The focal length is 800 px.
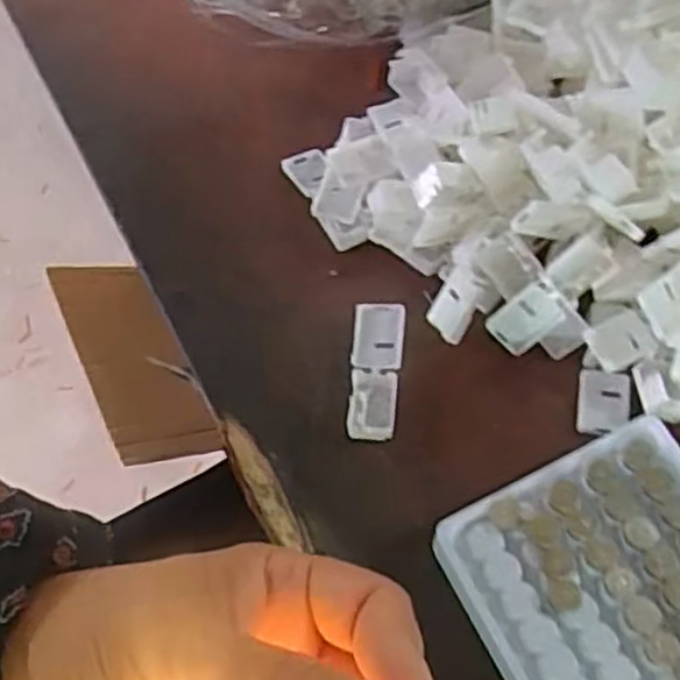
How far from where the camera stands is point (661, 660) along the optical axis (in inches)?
10.07

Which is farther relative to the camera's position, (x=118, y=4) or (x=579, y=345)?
(x=118, y=4)

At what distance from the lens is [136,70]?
0.42 metres

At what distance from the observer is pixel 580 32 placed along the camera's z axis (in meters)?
0.33

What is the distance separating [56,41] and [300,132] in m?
0.15

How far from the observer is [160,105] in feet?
1.35

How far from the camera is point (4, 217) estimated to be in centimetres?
127.5

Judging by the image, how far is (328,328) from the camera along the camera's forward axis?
34.4 centimetres

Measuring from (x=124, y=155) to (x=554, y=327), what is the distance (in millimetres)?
221

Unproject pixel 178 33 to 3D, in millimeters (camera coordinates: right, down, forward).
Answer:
(-84, -161, 431)

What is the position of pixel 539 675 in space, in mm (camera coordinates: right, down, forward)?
(66, 111, 258)

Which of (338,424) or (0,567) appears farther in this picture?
(338,424)

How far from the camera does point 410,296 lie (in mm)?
343

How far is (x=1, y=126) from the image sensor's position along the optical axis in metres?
1.41

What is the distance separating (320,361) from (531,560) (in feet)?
0.39

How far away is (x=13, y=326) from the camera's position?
1201 mm

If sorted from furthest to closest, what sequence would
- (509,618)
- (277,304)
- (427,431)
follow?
(277,304) > (427,431) > (509,618)

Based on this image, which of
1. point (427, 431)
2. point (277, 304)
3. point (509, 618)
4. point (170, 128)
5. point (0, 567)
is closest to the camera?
point (0, 567)

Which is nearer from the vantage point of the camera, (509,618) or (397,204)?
(509,618)

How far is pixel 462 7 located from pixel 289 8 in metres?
0.08

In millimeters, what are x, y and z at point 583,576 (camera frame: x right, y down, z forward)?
(85, 82, 271)

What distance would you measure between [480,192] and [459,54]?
0.07 m

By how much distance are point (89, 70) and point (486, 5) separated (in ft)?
0.66
